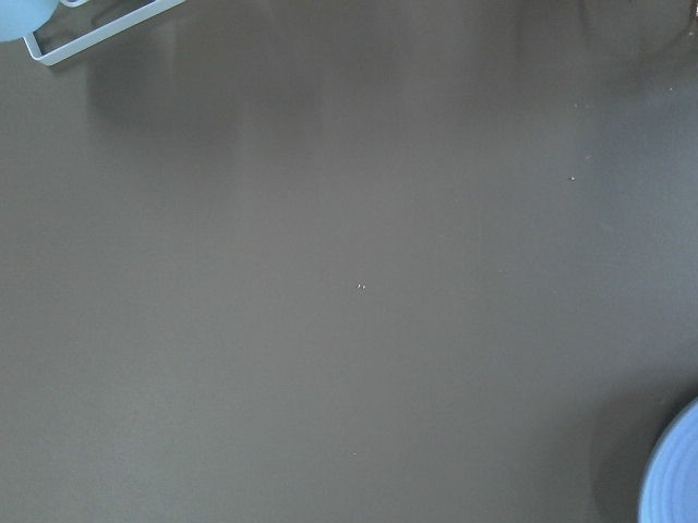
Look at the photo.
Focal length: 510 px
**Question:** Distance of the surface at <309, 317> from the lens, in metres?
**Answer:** The surface at <309, 317> appears at a camera distance of 0.386 m.

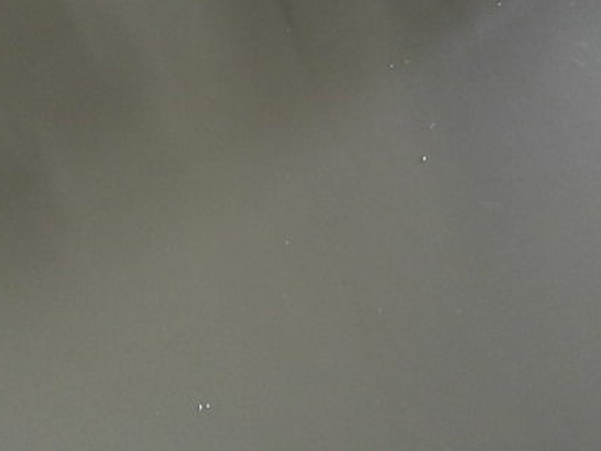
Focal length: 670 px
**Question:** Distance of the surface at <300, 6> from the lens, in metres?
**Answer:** The surface at <300, 6> appears at a camera distance of 0.345 m.

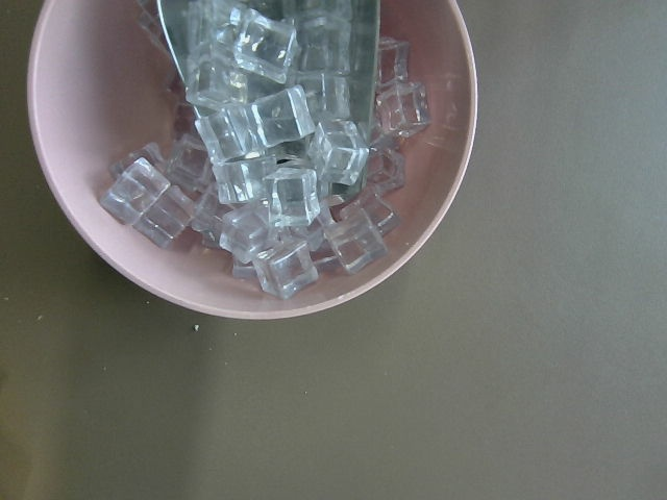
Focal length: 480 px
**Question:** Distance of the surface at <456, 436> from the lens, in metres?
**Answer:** The surface at <456, 436> appears at a camera distance of 0.335 m.

